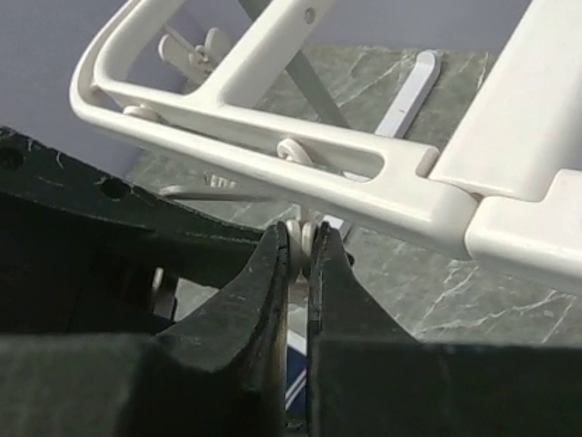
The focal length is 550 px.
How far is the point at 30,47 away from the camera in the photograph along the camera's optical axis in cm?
80.9

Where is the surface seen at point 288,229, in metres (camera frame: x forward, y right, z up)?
(0.143, 0.000, -0.003)

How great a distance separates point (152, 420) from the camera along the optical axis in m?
0.038

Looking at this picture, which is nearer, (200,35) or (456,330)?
(456,330)

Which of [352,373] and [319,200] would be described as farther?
[319,200]

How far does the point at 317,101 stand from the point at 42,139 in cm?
49.6

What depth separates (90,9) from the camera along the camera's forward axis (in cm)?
86.2

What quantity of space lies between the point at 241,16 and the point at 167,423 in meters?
0.962

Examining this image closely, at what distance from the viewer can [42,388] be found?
0.034 meters

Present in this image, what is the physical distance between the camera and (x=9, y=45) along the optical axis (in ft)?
2.583

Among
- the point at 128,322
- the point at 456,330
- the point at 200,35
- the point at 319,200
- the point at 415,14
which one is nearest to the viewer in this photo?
the point at 319,200

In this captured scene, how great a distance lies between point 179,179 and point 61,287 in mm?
711

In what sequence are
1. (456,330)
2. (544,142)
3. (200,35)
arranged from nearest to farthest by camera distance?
(544,142) < (456,330) < (200,35)

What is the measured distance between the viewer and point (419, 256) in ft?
2.034

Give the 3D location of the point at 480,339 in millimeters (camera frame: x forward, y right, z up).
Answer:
(548, 188, -119)

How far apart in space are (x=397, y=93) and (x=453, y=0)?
14.3 centimetres

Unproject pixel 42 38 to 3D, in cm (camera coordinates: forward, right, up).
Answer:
(81.9, -36.8, 26.8)

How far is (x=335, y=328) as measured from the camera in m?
0.083

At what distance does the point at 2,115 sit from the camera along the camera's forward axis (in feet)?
2.628

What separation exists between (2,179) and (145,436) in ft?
0.520

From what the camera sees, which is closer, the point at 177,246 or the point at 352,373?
the point at 352,373

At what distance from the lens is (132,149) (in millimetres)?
973

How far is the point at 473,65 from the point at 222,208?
40.0 cm
